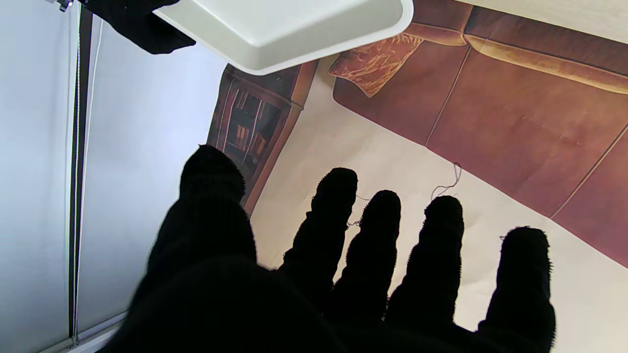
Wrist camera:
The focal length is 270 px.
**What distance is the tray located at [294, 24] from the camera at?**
Around 0.382 metres.

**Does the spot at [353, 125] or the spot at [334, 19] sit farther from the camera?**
The spot at [353, 125], I'd say.

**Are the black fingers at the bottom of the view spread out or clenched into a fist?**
Spread out

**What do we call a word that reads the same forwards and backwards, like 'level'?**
A word that reads the same in both directions is called a palindrome.

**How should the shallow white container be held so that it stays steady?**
Grip it firmly by its rim or sides and keep it level.

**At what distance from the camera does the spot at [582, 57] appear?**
It's roughly 0.513 metres from the lens.

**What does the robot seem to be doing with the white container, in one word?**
Holding

